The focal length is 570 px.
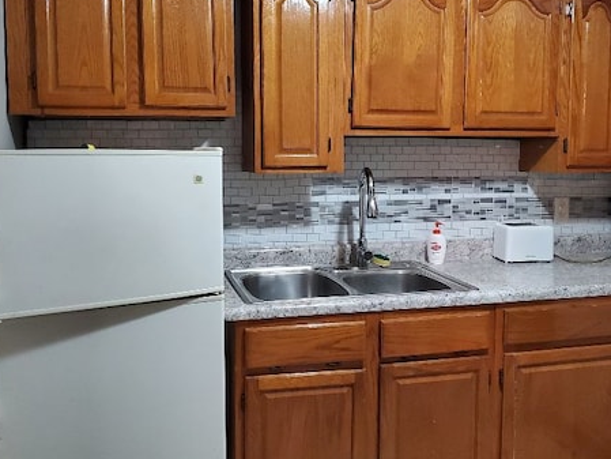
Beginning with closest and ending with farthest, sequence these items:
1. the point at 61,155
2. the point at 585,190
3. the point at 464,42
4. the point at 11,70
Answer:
the point at 61,155 < the point at 11,70 < the point at 464,42 < the point at 585,190

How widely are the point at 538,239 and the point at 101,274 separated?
1857 mm

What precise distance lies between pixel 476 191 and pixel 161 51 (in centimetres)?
154

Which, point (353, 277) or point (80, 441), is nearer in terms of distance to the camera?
point (80, 441)

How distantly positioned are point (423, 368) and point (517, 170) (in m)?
1.18

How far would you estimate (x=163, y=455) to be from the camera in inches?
67.7

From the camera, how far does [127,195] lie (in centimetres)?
157

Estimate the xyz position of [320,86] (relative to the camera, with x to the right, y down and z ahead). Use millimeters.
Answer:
(56, -538, 2127)

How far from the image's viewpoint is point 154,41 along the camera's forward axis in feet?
6.46

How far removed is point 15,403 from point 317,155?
126 cm

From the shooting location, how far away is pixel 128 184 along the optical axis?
1.57 meters

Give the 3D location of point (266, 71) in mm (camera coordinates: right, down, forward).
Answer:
(-145, -580, 2073)

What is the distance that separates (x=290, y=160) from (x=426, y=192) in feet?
2.51

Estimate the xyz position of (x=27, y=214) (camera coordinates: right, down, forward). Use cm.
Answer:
(-71, -4, 147)

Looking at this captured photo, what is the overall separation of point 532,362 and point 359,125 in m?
1.08

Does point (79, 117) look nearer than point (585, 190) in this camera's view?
Yes

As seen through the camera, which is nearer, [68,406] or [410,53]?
[68,406]

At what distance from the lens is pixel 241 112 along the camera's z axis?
93.4 inches

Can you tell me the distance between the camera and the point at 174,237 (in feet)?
5.39

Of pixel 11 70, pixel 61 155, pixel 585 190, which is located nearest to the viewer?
pixel 61 155

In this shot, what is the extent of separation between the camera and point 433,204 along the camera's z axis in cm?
261

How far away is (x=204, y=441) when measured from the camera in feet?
5.76

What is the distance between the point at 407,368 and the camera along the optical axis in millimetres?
2000
